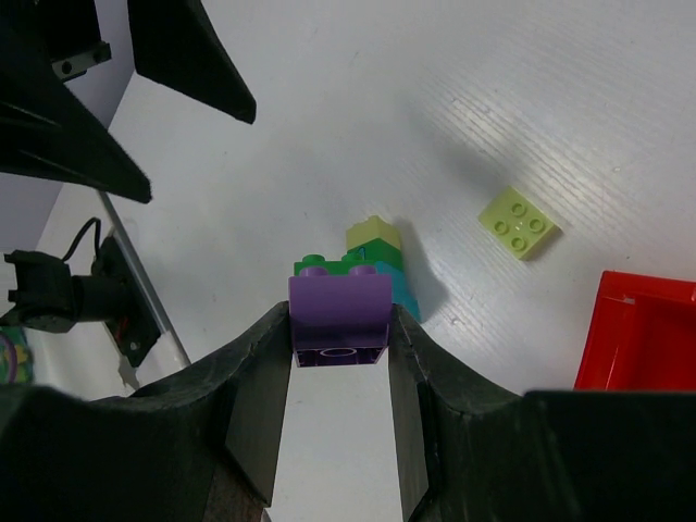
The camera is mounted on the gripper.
Prompt: The purple brick seen at (339, 312) is the goal: which vertical direction on screen gets the lime brick seen at (511, 218) there?
Response: down

Prompt: The lime brick seen at (511, 218) is the destination. Which way should the purple brick seen at (339, 312) be pushed: left or right?
Response: right

Prompt: Is the lime brick seen at (511, 218) less than 1 cm in width? Yes or no?
Response: no

Prompt: Moving the lime brick seen at (511, 218) toward the pale yellow lego seen at (373, 228): is that a move to the left or to the right in this view?
Response: left

Prompt: If the robot picked up the purple brick seen at (339, 312), which way would it have to carry it in the image to reach the pale yellow lego seen at (373, 228), down or up?
Response: up

Prompt: Is the purple brick seen at (339, 312) too wide for the jaws at an opening of 2 cm? Yes or no?
Response: yes

